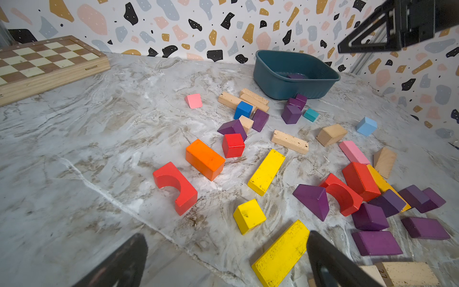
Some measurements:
Operator: In a Ken Burns effect going from the yellow bar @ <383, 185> to the long yellow block @ <278, 260>, does the view drift left or right?
A) right B) left
Robot: B
Operator: If x increases rightward in the image, is the image x of the yellow bar minus the image x of the long yellow block @ <278, 260> negative or positive?
A) positive B) negative
Robot: A
Operator: Suppose the gripper picks items starting from the bottom of the frame and working up. Which of the natural-wood block @ <385, 157> or the long yellow block @ <278, 260> does it pick second?
A) the natural-wood block B) the long yellow block
Robot: A
Operator: Which direction should the yellow bar be pushed, away from the camera or toward the camera, so it ends up the same distance from the lens as the long yellow block @ <278, 260>?
A) away from the camera B) toward the camera
Robot: B
